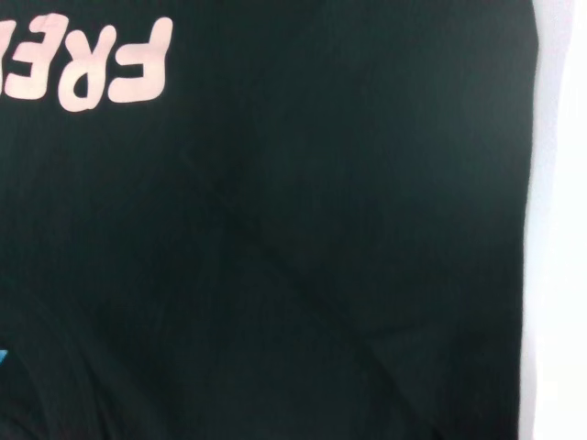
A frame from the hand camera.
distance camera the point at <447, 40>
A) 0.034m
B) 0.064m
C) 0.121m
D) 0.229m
D)
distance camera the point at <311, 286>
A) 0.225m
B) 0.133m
A)
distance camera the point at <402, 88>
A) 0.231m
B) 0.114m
A)
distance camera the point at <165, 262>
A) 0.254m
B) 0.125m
A)
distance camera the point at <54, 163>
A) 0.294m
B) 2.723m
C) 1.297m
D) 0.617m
A)
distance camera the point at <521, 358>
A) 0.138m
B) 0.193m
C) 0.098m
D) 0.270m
B)
